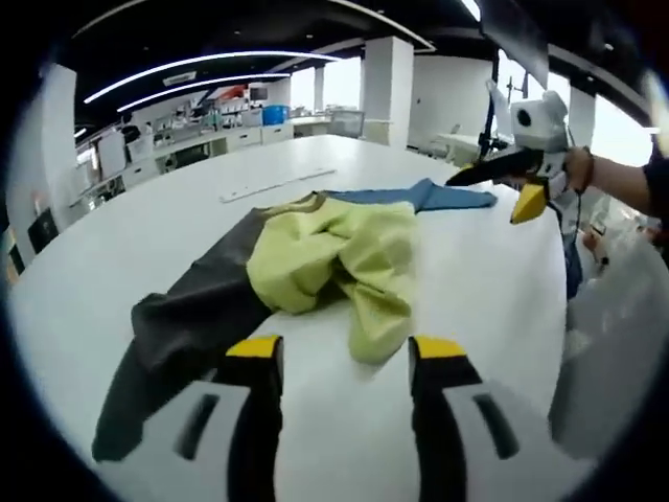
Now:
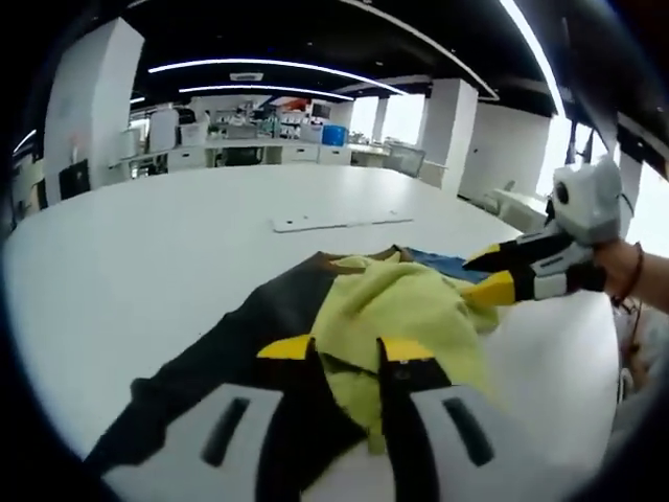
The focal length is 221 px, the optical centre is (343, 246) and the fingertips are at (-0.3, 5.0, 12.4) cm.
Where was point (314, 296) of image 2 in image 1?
[252, 236]
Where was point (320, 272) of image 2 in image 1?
[256, 220]
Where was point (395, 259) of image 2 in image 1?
[313, 200]
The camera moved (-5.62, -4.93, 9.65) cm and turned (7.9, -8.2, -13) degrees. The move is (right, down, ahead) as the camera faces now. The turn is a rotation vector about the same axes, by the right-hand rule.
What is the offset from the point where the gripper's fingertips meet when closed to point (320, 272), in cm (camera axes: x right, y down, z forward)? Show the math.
Match in image 1: (256, 220)
Lens distortion: too large to triangulate
Depth by eye ≈ 24.9 cm
Right of the camera = (x - centre x) × depth / focal length = (320 - 343) × 24.9 / 221 = -2.6 cm
Down from the camera = (y - centre y) × depth / focal length = (272 - 246) × 24.9 / 221 = 2.9 cm
From the fingertips = (right, down, depth) - fingertips = (-2.6, 2.9, 24.9) - (-0.3, 5.0, 12.4) = (-2.3, -2.1, 12.5) cm
If I closed now, would that point be between the fingertips? no
